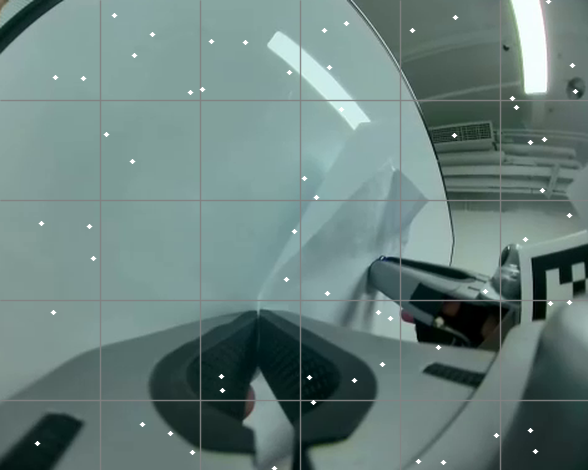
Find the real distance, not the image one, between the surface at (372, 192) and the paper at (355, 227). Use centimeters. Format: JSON {"estimate_cm": 4.2}
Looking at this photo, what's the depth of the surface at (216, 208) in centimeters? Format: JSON {"estimate_cm": 8.6}
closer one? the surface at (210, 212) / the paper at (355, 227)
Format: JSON {"estimate": "surface at (210, 212)"}
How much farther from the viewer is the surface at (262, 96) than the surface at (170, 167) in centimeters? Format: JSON {"estimate_cm": 2.8}
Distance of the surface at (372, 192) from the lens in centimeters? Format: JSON {"estimate_cm": 17.6}
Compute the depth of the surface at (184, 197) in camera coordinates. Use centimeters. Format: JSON {"estimate_cm": 7.4}
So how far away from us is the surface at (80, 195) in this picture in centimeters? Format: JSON {"estimate_cm": 4.4}
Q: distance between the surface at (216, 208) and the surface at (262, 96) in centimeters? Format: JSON {"estimate_cm": 7.6}
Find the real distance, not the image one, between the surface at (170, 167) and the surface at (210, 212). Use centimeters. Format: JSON {"estimate_cm": 2.8}
